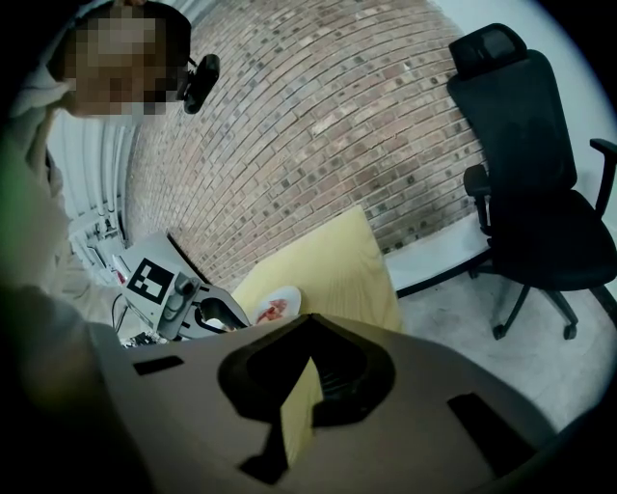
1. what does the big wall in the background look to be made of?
It looks like it's made of bricks.
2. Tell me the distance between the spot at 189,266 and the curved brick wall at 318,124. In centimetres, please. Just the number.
165.6
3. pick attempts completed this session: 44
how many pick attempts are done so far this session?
44 pick attempts have been completed this session.
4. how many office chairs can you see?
One office chair
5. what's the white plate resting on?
The white plate is on the table with the yellow cover.
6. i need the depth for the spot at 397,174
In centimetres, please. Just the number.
57.7
